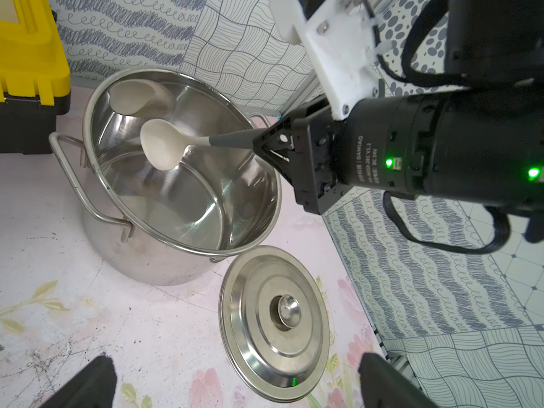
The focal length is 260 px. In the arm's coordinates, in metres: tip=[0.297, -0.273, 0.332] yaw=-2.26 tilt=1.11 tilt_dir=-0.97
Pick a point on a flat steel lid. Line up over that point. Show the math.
Flat steel lid: pixel (276, 322)
Spot straight below the gripper: (114, 389)
Error right in the image ≈ 0.254 m
Error up in the image ≈ 0.102 m
Image right, in the arm's axes = (cos(yaw), sin(yaw)) = (cos(-2.26), sin(-2.26)) = (-0.636, -0.772)
Image up, in the arm's axes = (-sin(yaw), cos(yaw)) = (0.772, -0.636)
Move = error right * image right + error up * image up = 0.254 * (-0.636, -0.772) + 0.102 * (0.772, -0.636) = (-0.083, -0.261) m
New position = tip + move = (0.297, -0.273) + (-0.083, -0.261) = (0.214, -0.534) m
Length of the move = sqrt((-0.083)^2 + (-0.261)^2) = 0.274 m
Already lined up (within 0.02 m)? 0.274 >= 0.02, so no
